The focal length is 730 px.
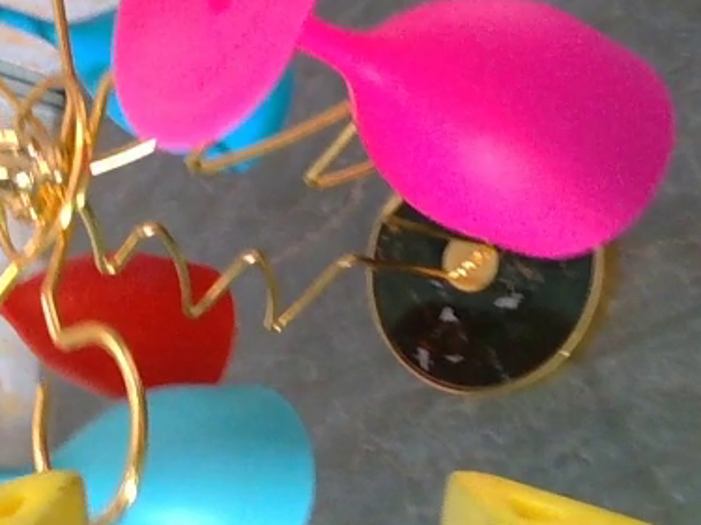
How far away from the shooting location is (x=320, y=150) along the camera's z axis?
0.569 meters

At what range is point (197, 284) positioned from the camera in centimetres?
37.3

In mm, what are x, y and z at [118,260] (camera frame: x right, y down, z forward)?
(-97, -1, 298)

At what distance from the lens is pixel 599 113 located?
23.2 cm

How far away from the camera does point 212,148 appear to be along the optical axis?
378mm

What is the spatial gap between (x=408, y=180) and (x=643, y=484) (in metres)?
0.242

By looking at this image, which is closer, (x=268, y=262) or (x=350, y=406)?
(x=350, y=406)

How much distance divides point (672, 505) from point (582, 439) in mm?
51

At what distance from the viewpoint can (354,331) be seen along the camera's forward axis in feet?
1.714

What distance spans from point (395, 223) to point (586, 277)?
13.1 centimetres

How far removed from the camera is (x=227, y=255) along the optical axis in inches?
24.65

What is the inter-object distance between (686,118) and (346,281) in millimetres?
241

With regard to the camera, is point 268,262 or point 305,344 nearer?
point 305,344

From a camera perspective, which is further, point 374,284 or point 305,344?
point 305,344

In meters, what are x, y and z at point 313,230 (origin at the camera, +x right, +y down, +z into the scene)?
(-0.030, -0.025, 0.563)

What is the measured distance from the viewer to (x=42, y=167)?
0.753ft

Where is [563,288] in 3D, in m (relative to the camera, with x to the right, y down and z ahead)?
(0.112, 0.013, 0.406)

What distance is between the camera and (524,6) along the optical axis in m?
0.230

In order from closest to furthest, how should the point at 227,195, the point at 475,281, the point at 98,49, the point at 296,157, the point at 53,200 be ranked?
the point at 53,200, the point at 98,49, the point at 475,281, the point at 296,157, the point at 227,195

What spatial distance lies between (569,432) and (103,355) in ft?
0.823

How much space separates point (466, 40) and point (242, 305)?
423mm

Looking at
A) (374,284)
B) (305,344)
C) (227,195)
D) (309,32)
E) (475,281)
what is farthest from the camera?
(227,195)

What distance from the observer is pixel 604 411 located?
404 millimetres
